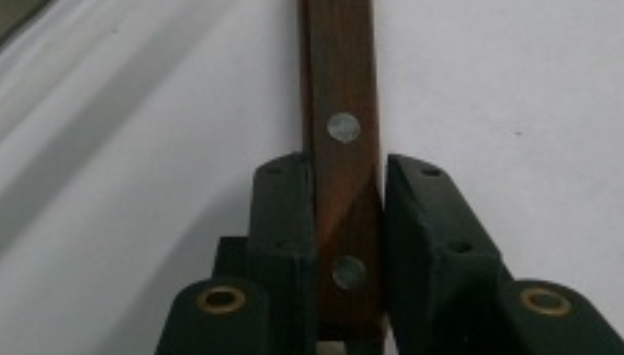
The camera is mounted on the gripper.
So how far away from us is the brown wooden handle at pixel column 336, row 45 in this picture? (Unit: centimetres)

About 10.0 centimetres

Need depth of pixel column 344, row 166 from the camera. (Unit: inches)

About 3.7 inches

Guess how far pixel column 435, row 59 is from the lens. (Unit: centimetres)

About 13.0 centimetres

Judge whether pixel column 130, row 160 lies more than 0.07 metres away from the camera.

Yes

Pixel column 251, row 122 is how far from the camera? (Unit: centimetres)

About 12.2 centimetres

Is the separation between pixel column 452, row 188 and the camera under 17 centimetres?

Yes

